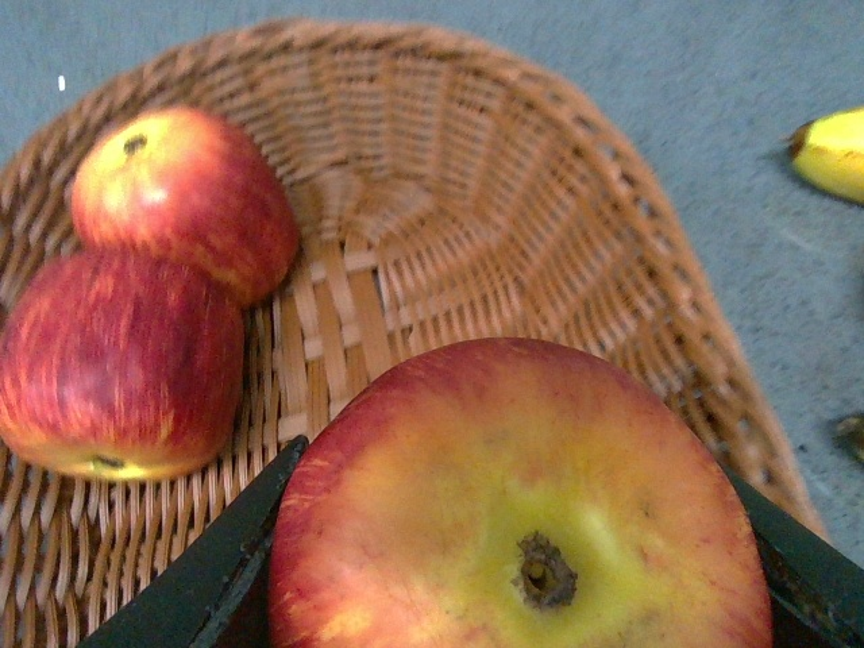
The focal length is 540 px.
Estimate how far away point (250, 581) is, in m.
0.07
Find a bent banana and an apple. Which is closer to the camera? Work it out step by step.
Bent banana: at (826, 149), depth ≈ 23.7 cm
Apple: at (505, 496), depth ≈ 6.5 cm
Depths: 6.5 < 23.7
Closer: apple
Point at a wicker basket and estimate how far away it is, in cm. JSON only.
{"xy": [473, 203], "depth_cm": 23.5}
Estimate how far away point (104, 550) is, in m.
0.18
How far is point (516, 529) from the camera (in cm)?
6.4
